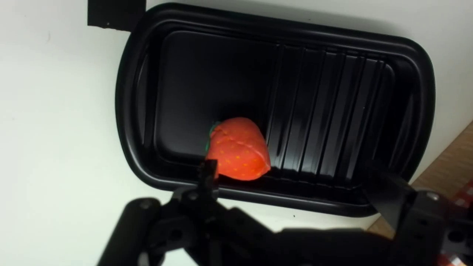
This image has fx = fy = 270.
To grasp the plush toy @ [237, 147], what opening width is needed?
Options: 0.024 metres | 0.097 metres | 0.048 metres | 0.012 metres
0.048 metres
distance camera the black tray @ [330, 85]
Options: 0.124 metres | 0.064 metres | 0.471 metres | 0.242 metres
0.242 metres
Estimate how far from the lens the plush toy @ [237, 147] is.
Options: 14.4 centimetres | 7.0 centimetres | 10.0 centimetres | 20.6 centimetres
20.6 centimetres
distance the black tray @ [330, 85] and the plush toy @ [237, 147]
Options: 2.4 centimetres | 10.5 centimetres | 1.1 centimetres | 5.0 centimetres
10.5 centimetres
